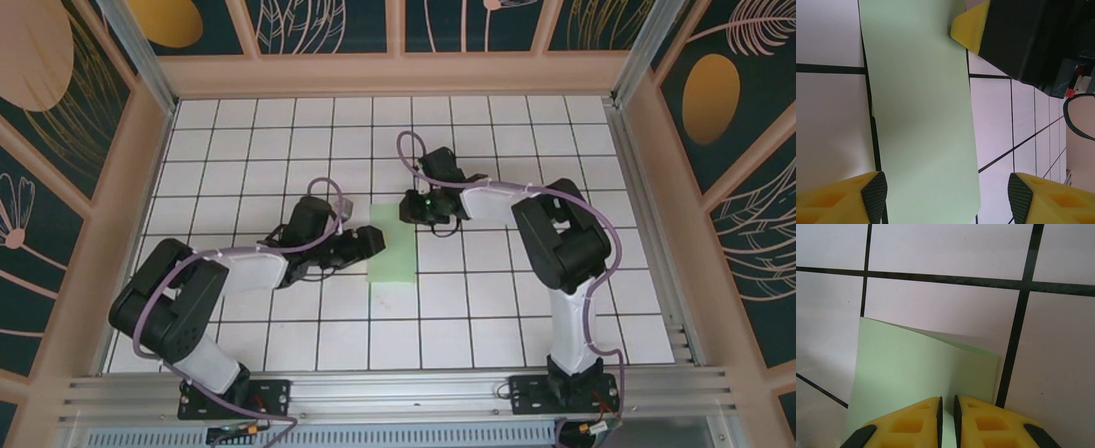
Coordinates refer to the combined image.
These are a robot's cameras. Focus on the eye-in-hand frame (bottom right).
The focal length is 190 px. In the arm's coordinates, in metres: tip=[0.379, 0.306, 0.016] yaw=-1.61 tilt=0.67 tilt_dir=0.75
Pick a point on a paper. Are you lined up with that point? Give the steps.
Paper: pixel (912, 368)
Spot straight below the gripper: (952, 403)
Error right in the picture: about -0.025 m
Error up in the picture: about 0.017 m
Picture right, in the arm's axes = (cos(yaw), sin(yaw)) = (cos(-1.61), sin(-1.61)) = (-0.039, -0.999)
Picture up, in the arm's axes = (-sin(yaw), cos(yaw)) = (0.999, -0.039)
Move = error right * picture right + error up * picture up = -0.025 * (-0.039, -0.999) + 0.017 * (0.999, -0.039) = (0.018, 0.024) m
Goal = tip + move = (0.379, 0.306) + (0.018, 0.024) = (0.397, 0.330) m
Distance to move = sqrt(0.018^2 + 0.024^2) = 0.030 m
Lined up (within 0.02 m)? 0.030 >= 0.02, so no
